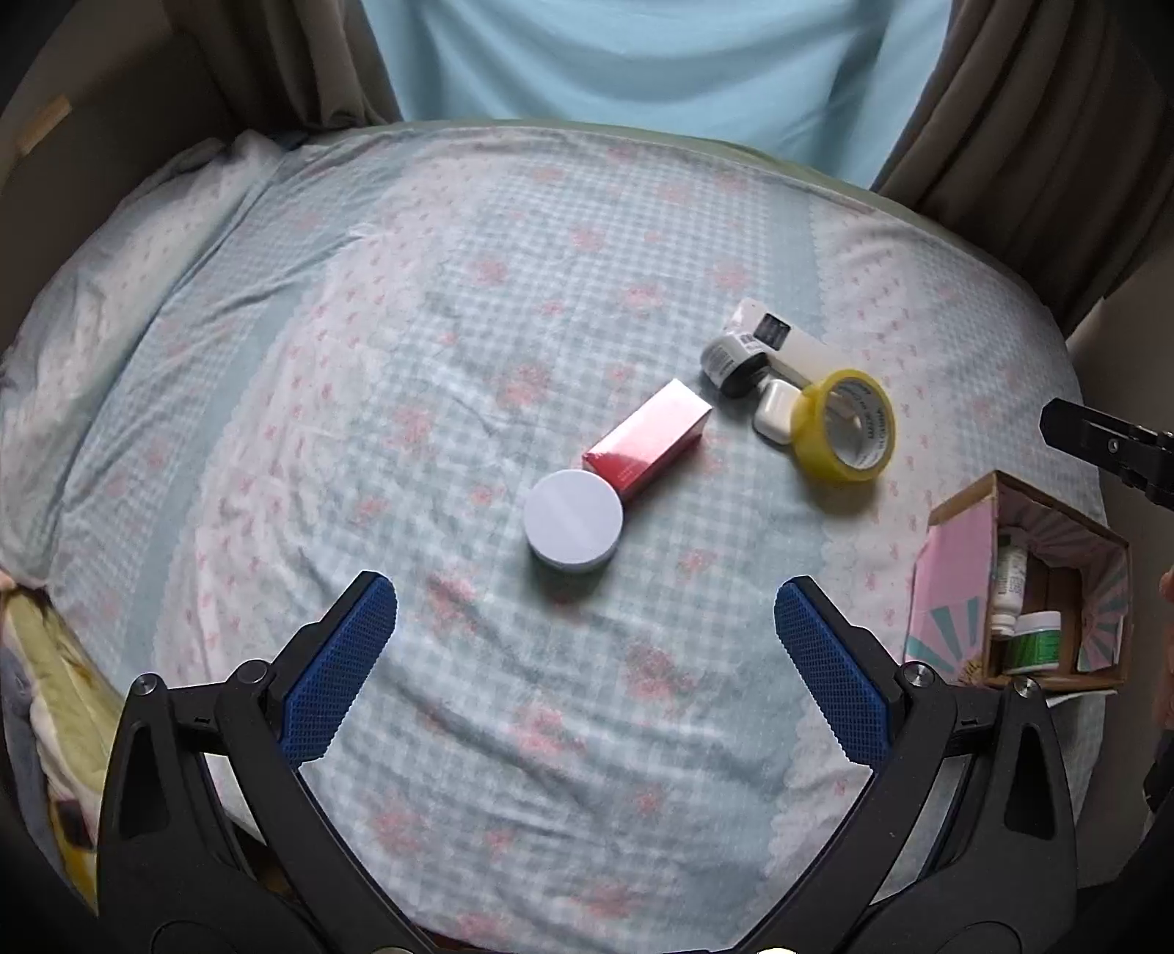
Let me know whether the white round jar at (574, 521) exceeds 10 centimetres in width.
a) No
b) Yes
a
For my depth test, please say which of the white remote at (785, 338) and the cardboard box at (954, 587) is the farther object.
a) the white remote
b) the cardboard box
a
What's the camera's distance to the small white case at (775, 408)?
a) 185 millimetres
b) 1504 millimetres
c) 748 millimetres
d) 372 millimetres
d
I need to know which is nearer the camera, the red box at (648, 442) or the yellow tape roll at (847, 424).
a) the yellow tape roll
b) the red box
b
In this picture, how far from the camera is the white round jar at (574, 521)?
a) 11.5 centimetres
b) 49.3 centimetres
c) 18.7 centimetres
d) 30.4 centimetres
d
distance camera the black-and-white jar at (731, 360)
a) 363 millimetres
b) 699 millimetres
a
